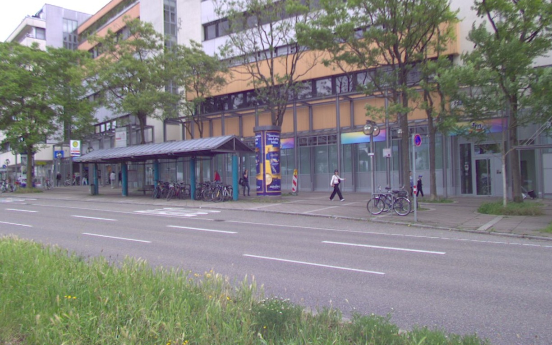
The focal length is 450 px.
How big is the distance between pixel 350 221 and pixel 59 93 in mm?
30980

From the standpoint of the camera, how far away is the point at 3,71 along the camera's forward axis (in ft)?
118

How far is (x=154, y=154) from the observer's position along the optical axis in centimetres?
2673

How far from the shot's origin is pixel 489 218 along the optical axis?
16656mm

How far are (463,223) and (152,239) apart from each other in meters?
10.1

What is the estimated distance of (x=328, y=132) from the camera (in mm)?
33016

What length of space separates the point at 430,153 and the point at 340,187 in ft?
23.4

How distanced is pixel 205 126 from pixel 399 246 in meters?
30.8

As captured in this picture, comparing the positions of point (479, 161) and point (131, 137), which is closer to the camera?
point (479, 161)

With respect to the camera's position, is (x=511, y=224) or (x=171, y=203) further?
(x=171, y=203)

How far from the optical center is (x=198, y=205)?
24.8 m

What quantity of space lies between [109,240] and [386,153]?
20.1 meters

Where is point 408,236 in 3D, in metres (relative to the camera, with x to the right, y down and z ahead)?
(3.77, 1.78, 12.94)

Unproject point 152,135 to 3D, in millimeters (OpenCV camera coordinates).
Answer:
(-11859, -3477, 42884)

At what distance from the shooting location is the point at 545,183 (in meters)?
25.2

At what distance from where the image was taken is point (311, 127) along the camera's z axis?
33444 mm

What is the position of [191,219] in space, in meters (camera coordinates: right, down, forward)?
(-3.43, 1.88, 18.33)

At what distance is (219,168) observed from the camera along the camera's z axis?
38988 millimetres

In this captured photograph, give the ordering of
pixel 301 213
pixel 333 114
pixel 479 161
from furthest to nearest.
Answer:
pixel 333 114, pixel 479 161, pixel 301 213

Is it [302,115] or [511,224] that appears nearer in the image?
[511,224]

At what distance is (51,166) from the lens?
60.5m

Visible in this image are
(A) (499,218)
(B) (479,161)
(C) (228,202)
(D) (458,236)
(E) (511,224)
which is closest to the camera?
(D) (458,236)

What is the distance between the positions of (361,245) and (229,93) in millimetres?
29184
